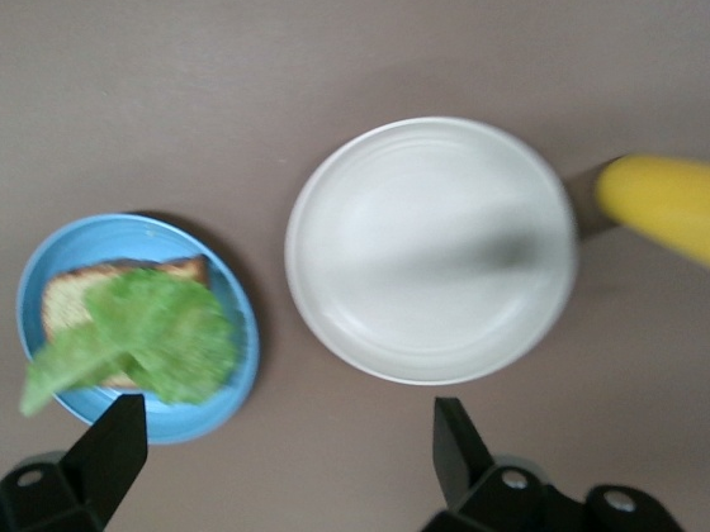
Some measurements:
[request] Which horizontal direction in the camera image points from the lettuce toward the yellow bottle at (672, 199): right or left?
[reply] Right
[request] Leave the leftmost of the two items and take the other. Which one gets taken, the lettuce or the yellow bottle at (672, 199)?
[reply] The yellow bottle
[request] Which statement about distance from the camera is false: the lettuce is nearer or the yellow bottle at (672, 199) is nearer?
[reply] The lettuce is nearer
